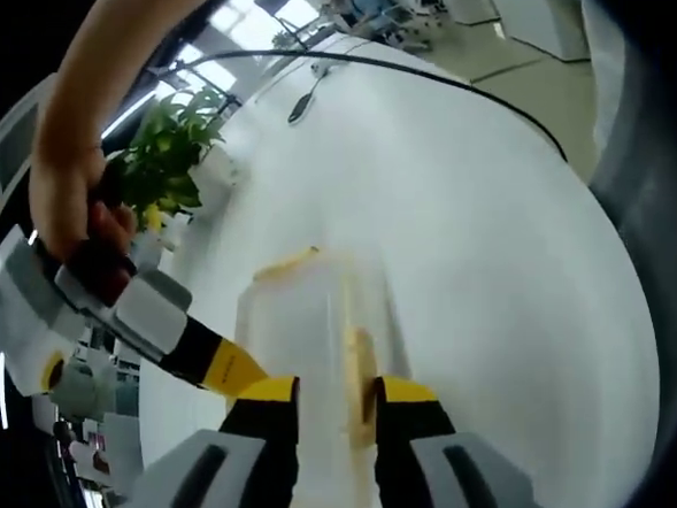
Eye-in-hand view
How far away does the plant near (164, 159) sit from the point where this was shot? Tell me briefly.

Somewhere near 37.0 cm.

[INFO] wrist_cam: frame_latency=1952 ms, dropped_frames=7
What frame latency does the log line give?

1952 ms

From where this photo was taken, how far away is the spot near (360, 371)? Tell me briefly.

The spot near (360, 371) sits about 11.0 cm away.

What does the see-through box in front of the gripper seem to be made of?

It seems to be made of clear plastic.

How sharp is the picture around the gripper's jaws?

It is rather soft and blurry there.

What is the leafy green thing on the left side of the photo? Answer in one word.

Plant

